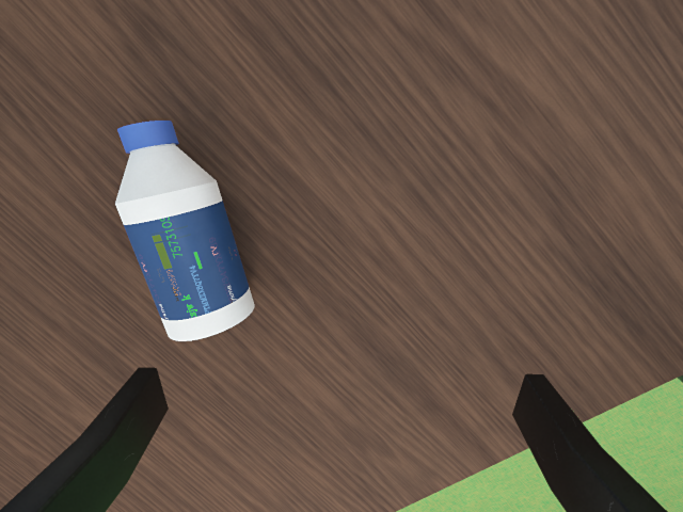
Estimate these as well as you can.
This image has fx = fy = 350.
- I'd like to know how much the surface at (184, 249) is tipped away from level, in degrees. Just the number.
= 32
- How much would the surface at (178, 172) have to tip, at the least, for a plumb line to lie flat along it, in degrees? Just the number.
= 26
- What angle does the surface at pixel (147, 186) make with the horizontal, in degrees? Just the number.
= 36
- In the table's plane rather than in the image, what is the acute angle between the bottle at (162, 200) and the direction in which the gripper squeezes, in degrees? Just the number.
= 77
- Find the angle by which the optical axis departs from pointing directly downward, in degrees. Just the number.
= 21
